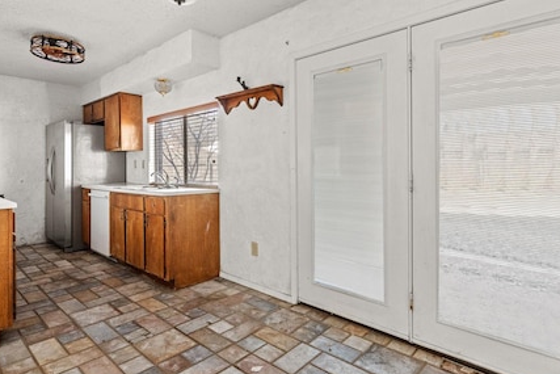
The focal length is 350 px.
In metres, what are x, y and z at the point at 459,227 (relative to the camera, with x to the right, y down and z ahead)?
(1.01, 0.22, 2.10)

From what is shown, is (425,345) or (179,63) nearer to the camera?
(425,345)

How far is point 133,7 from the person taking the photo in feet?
9.05

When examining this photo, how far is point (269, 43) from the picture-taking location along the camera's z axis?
301 centimetres

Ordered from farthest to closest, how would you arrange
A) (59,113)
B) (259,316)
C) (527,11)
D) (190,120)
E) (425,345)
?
(59,113) → (190,120) → (259,316) → (425,345) → (527,11)

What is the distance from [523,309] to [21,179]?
19.1 ft

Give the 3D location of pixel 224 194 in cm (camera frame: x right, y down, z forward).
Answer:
(-57, 7, 352)

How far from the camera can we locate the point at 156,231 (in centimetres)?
332

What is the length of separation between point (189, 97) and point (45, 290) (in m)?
2.35

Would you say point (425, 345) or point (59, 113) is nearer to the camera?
point (425, 345)

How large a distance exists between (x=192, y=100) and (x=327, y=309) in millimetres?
2558

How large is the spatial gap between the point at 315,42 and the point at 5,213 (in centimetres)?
244

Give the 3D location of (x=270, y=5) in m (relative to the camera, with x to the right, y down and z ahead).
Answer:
(-0.08, -1.49, 2.81)

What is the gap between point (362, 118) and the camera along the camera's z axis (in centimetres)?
245

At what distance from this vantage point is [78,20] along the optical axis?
117 inches

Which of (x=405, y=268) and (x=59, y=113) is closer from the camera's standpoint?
(x=405, y=268)

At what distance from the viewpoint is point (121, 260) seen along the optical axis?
392 centimetres

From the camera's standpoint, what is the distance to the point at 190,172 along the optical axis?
13.5ft

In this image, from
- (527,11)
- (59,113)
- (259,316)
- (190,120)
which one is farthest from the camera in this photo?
(59,113)

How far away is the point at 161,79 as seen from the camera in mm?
3859

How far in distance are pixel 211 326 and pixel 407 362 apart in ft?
4.14

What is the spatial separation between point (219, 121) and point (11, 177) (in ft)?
11.4

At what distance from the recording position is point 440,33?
2084mm
